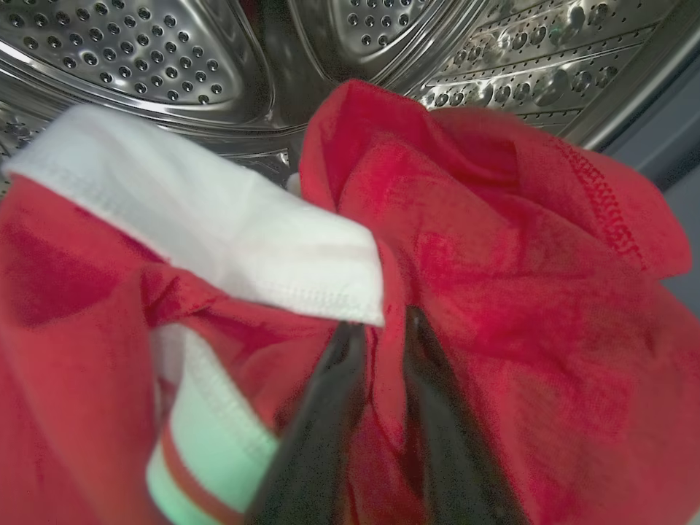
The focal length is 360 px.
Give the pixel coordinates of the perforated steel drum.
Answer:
(149, 58)

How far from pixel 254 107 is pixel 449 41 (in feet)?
0.685

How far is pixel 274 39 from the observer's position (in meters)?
0.358

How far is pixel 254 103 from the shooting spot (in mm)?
387

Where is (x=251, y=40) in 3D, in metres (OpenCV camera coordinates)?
(-0.093, -0.211, 0.357)

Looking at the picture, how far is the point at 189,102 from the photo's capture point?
1.223ft

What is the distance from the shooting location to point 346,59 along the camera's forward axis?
1.235 feet

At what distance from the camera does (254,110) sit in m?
0.389

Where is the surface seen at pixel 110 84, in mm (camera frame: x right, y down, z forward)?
(-217, -162, 351)

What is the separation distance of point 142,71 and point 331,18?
0.182 metres

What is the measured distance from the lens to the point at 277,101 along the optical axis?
1.289 feet

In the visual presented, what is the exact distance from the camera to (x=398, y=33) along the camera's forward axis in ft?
1.188

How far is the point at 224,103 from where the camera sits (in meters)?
0.379
